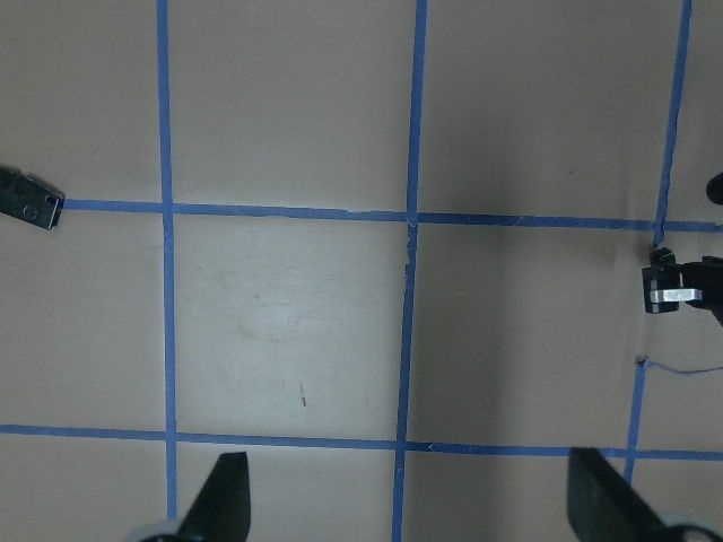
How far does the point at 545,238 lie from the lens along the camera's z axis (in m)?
0.516

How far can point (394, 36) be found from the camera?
488mm

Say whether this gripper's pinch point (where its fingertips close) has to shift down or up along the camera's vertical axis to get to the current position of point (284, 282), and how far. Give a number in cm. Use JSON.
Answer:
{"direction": "up", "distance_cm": 4.8}

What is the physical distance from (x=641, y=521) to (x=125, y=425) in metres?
0.547

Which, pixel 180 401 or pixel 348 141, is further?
pixel 180 401

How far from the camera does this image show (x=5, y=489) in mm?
562

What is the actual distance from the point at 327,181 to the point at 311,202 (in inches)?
1.02

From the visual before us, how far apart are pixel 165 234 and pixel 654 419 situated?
0.534 metres

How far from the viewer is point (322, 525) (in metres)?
0.565

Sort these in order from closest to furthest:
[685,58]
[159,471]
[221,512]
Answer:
[221,512] → [685,58] → [159,471]

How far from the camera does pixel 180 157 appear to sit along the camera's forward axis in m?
0.507

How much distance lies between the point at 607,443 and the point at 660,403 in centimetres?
6.8

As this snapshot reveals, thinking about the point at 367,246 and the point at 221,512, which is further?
the point at 367,246

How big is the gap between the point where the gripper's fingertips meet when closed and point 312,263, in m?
0.373

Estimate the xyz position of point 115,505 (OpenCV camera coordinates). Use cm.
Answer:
(-26.8, 25.0, 56.3)

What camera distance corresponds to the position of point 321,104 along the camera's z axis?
0.498 m

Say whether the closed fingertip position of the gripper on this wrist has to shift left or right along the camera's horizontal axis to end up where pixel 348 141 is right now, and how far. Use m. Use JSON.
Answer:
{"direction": "left", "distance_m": 0.028}

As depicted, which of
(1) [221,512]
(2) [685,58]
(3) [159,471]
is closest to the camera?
(1) [221,512]

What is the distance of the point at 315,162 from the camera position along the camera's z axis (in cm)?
50.6

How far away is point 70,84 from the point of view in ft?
1.630

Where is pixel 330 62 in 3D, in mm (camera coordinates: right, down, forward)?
(-32, -198, 492)

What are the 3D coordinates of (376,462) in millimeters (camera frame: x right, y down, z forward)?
(13, 200, 553)

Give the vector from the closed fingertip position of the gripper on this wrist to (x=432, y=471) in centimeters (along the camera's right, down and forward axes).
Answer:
(5.9, 15.2, 39.4)

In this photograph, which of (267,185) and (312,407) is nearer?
(267,185)

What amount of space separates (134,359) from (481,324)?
14.02 inches

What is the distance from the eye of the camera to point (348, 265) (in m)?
0.521

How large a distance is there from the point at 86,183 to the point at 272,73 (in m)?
0.211
